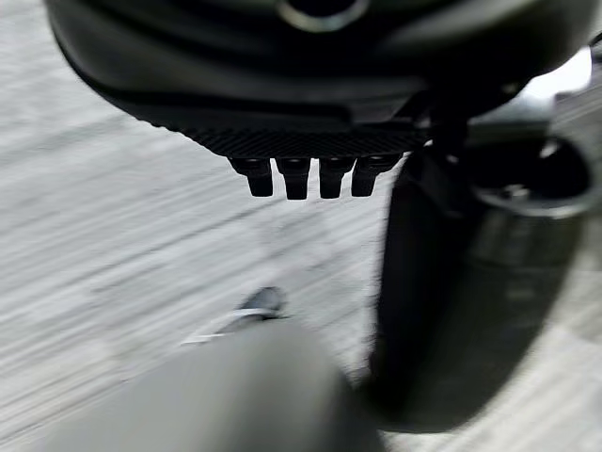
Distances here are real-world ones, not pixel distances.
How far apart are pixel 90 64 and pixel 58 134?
2.401 feet

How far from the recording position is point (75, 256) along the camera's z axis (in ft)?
1.821

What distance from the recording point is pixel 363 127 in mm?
63

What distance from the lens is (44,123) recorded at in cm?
57.4

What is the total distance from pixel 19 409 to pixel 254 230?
20.76 inches

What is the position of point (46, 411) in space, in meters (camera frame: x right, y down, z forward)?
(-0.483, 0.313, 0.511)

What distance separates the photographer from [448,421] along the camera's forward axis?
0.320ft

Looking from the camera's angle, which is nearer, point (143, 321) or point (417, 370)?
point (417, 370)

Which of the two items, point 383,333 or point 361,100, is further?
point 383,333

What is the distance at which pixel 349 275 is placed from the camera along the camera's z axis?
0.658 metres

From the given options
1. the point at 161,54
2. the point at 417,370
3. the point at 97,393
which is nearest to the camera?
the point at 161,54

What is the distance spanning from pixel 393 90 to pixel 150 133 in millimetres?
696

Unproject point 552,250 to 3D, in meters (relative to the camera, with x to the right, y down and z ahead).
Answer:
(0.045, 0.002, 0.054)

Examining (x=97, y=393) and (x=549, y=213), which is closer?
(x=549, y=213)

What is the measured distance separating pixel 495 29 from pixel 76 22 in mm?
64

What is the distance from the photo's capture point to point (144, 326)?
1.850 ft

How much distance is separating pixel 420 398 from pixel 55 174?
2.428ft

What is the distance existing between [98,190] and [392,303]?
67.6 cm

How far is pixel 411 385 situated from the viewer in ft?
0.322

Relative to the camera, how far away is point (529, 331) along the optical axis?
7.8 cm

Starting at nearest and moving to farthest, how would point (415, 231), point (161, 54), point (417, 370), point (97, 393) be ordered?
point (161, 54)
point (415, 231)
point (417, 370)
point (97, 393)

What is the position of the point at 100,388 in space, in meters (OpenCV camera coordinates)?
(-0.397, 0.280, 0.533)

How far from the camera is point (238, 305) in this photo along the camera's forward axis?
603mm
